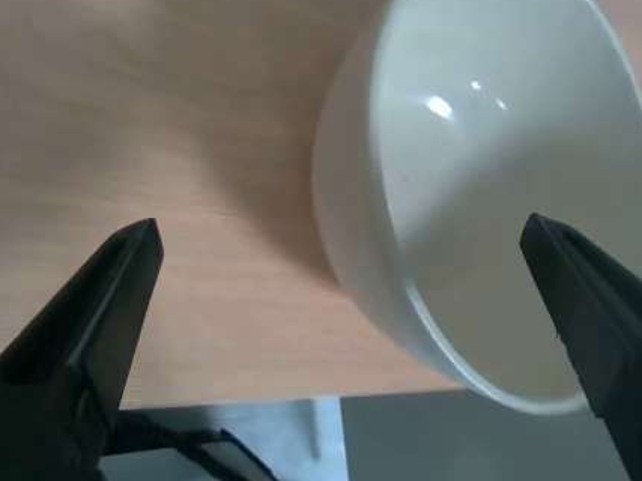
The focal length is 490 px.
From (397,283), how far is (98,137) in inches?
4.35

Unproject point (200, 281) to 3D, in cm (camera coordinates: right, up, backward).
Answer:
(-4.4, -1.5, -17.9)

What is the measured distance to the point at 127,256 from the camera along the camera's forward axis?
105mm

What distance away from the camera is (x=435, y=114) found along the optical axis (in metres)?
0.226

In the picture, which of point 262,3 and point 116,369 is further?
point 262,3

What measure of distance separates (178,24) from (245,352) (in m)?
0.128

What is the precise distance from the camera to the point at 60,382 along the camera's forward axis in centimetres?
7.5

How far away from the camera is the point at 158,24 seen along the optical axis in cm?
18.1

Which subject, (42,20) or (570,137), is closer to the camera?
(42,20)

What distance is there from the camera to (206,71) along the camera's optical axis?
190 millimetres

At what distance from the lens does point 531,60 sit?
0.211m

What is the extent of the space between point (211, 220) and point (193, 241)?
11 millimetres

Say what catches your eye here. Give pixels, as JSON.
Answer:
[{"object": "bowl", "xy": [505, 202]}]

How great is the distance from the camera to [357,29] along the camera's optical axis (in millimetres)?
237

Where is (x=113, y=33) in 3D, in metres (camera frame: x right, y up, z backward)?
(-0.073, 0.073, -0.170)

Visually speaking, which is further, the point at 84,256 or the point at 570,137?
the point at 570,137

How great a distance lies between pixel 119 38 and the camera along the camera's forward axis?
6.76 inches

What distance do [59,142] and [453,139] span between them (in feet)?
0.540
